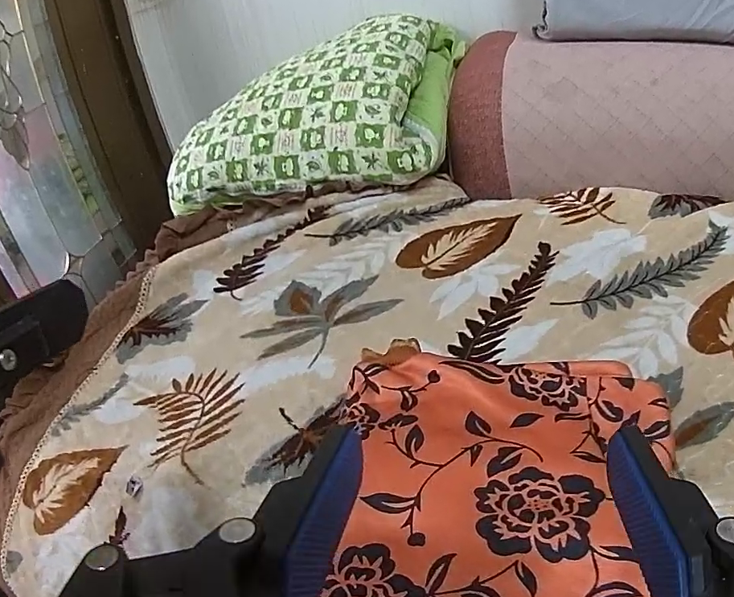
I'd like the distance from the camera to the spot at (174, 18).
111.2 centimeters
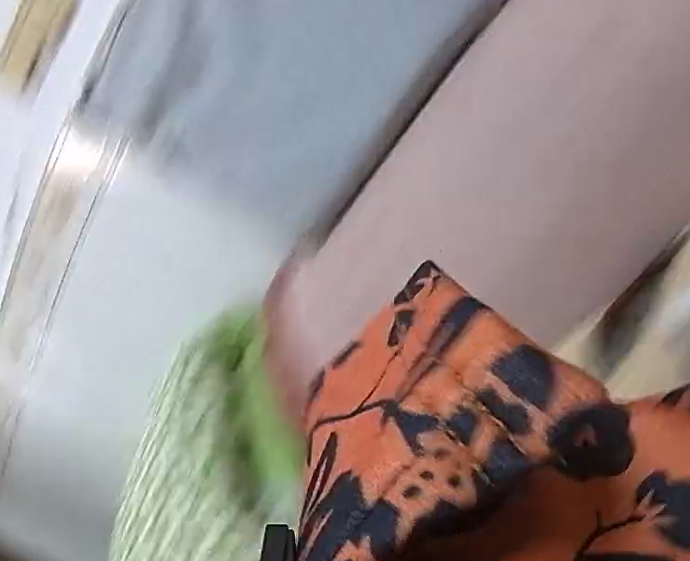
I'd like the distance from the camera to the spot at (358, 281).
57.5 centimeters
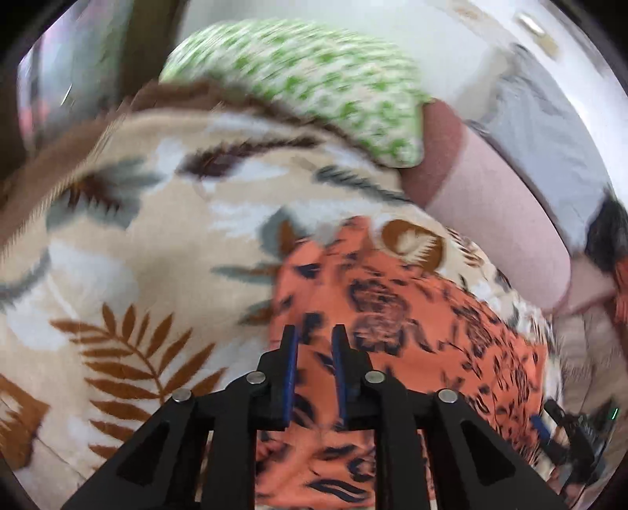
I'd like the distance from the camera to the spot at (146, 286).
15.6 centimeters
